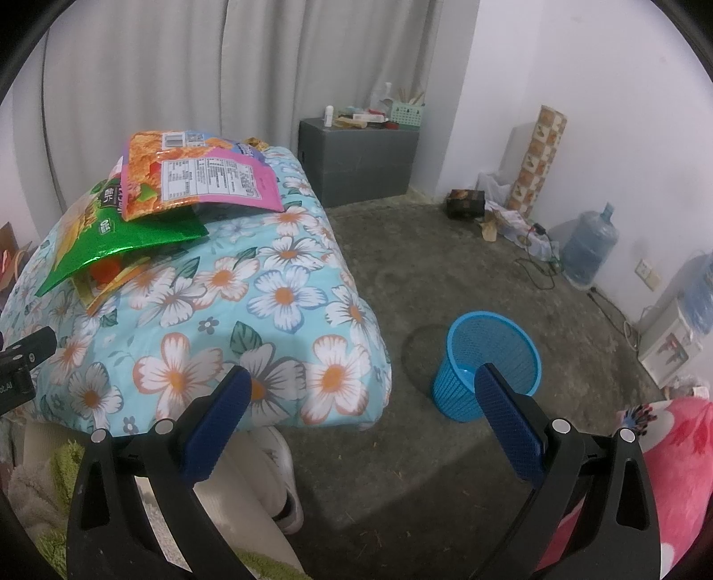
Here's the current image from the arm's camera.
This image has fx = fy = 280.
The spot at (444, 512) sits 47 centimetres from the camera.
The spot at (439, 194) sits 147 centimetres from the camera.
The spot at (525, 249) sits 126 centimetres from the camera.
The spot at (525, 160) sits 122 centimetres from the camera.
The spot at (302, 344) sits 19 centimetres from the camera.
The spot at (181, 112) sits 78 centimetres from the camera.
